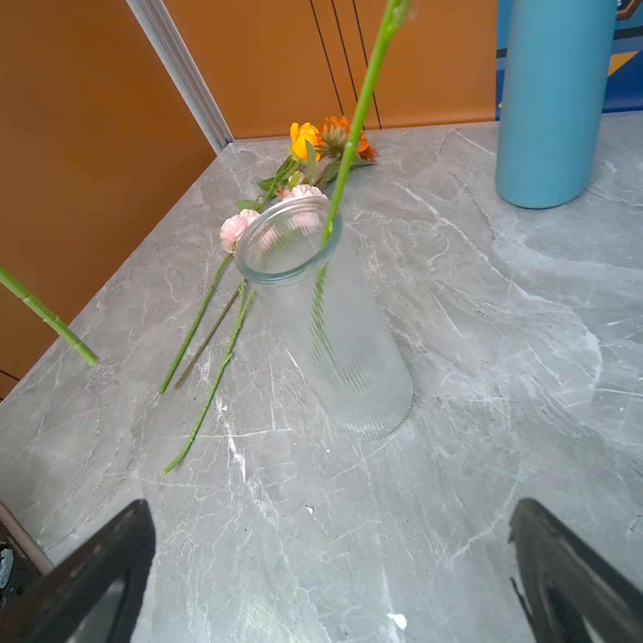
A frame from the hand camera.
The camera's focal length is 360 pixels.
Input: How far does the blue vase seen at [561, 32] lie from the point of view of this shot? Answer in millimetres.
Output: ~299 millimetres
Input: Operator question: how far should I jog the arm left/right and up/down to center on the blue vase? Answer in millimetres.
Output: right 194 millimetres; up 146 millimetres
